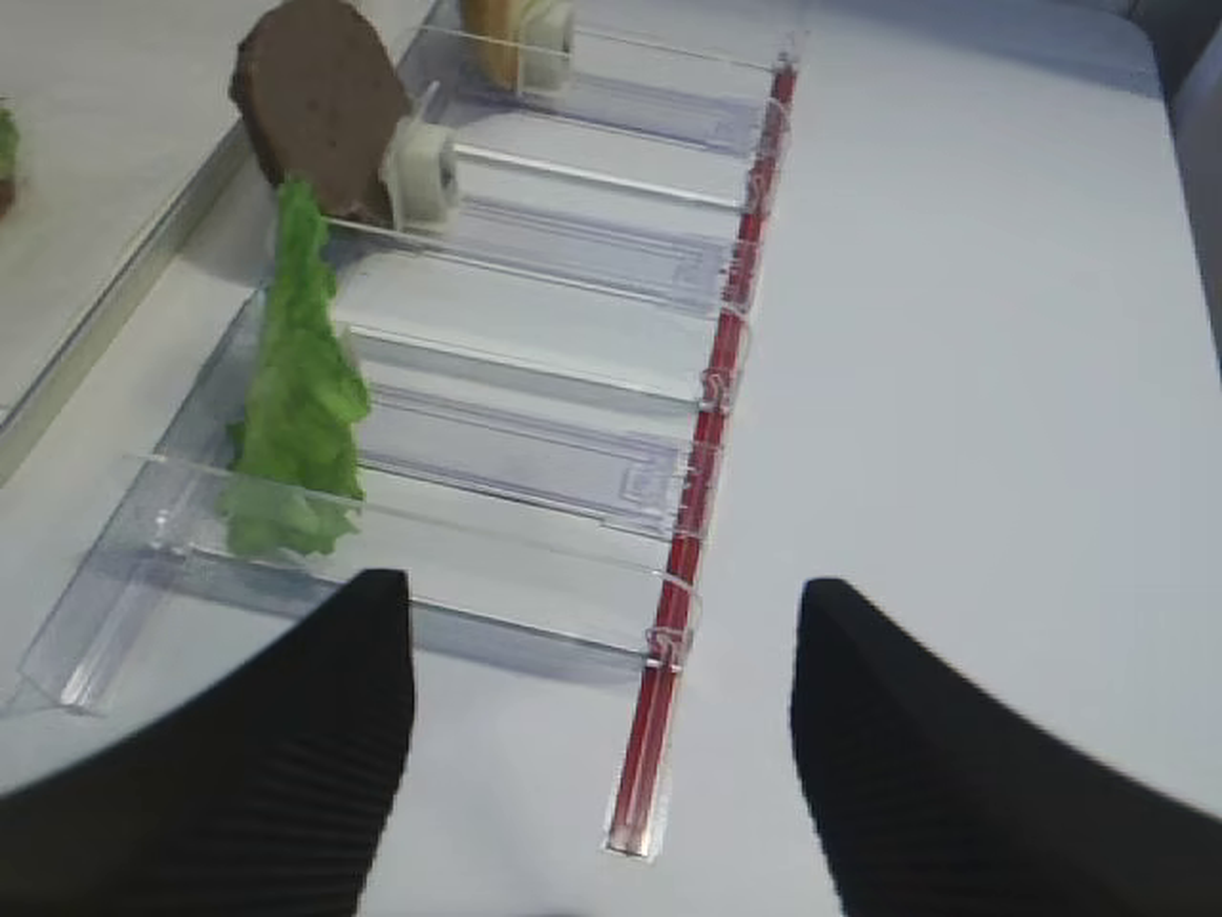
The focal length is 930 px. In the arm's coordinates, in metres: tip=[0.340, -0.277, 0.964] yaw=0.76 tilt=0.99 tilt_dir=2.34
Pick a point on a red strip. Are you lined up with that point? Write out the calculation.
Red strip: pixel (659, 682)
Going straight down, the gripper lands at: (610, 864)
Gap right in the picture: about 0.015 m
Gap up in the picture: about 0.052 m
Picture right, in the arm's axes = (cos(yaw), sin(yaw)) = (cos(0.76), sin(0.76)) = (0.725, 0.689)
Picture up, in the arm's axes = (-sin(yaw), cos(yaw)) = (-0.689, 0.725)
Move = gap right * picture right + gap up * picture up = 0.015 * (0.725, 0.689) + 0.052 * (-0.689, 0.725) = (-0.025, 0.048) m
New position = tip + move = (0.340, -0.277) + (-0.025, 0.048) = (0.315, -0.229) m
Length of the move = sqrt((-0.025)^2 + 0.048^2) = 0.054 m
Lined up (within 0.02 m)? 0.054 >= 0.02, so no
